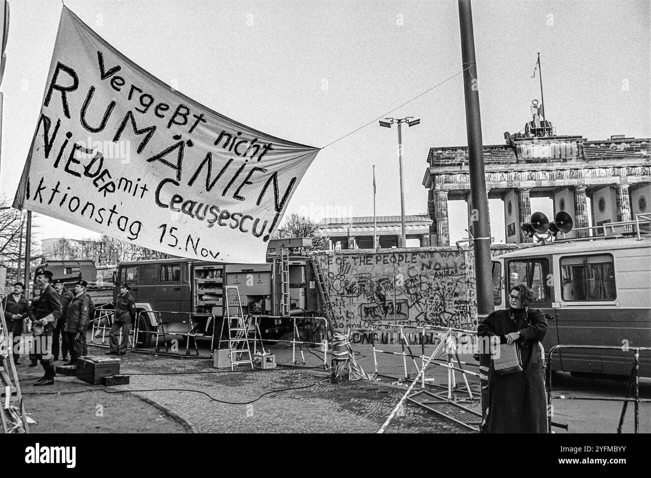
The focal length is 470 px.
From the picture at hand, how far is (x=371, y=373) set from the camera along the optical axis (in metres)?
10.0

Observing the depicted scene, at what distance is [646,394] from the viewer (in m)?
7.84

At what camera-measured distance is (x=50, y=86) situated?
4055 mm

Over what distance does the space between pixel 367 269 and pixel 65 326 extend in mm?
9770

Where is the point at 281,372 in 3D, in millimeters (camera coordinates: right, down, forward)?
(-959, 2876, 10203)

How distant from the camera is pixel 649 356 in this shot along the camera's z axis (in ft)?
24.7

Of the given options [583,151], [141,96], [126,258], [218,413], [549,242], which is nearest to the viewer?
[141,96]

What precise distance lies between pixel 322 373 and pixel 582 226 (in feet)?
122

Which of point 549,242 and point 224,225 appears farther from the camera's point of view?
point 549,242

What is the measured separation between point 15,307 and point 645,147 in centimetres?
4445

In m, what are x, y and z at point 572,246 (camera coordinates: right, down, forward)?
(4.44, 0.14, 8.48)

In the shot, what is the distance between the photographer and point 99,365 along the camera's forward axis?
27.7 feet

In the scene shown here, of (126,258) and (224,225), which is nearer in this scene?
(224,225)

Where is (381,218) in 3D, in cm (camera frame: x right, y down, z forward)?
(642, -237, 5378)

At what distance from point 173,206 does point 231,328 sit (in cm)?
771

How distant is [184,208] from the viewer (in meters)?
4.54

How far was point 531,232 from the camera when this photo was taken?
32.0 feet

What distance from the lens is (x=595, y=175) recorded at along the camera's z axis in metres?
39.1

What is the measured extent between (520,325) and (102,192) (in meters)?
4.33

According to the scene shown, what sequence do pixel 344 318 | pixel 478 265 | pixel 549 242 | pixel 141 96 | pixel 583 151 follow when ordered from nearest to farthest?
pixel 141 96, pixel 478 265, pixel 549 242, pixel 344 318, pixel 583 151

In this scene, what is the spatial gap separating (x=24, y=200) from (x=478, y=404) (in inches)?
252

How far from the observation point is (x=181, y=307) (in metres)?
14.6

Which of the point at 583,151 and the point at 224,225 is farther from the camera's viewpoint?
the point at 583,151
